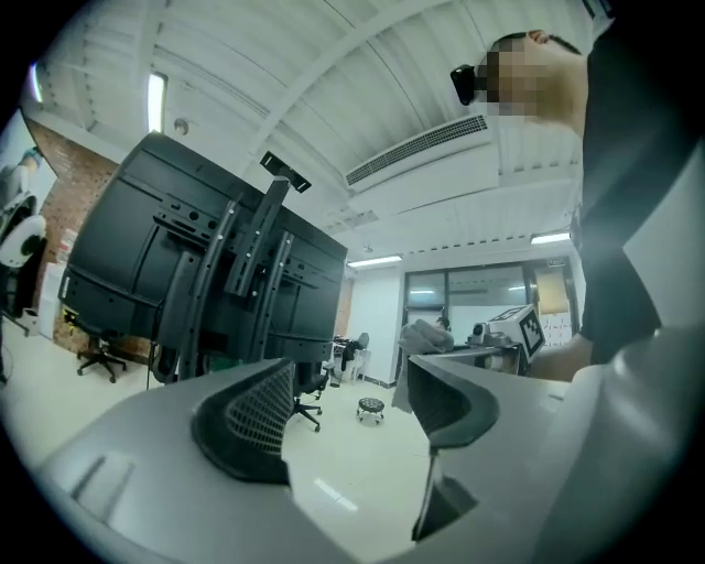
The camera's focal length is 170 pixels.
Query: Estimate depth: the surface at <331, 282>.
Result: 94 centimetres
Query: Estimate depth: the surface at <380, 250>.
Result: 378 centimetres
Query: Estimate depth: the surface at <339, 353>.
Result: 333 centimetres
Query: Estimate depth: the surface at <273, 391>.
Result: 7 centimetres
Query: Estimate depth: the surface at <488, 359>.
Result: 15 centimetres
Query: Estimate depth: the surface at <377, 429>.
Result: 159 centimetres
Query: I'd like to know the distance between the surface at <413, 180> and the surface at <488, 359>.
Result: 173 centimetres
